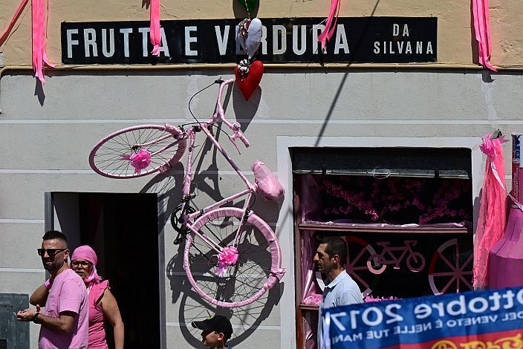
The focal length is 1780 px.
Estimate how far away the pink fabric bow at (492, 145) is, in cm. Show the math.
Endpoints: (479, 145), (503, 145)
Physical span ~ 17.5 cm
Span in the image = 503 - 479 = 24 px
Depth = focal length * physical span / span in the image = 1780 * 17.5 / 24 = 1297.9 cm
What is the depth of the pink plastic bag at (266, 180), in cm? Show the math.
Endpoints: (252, 164), (283, 195)
Physical span ~ 32.9 cm
Span in the image = sqrt((283 - 252)**2 + (195 - 164)**2) = 44 px
Depth = focal length * physical span / span in the image = 1780 * 32.9 / 44 = 1331.0 cm
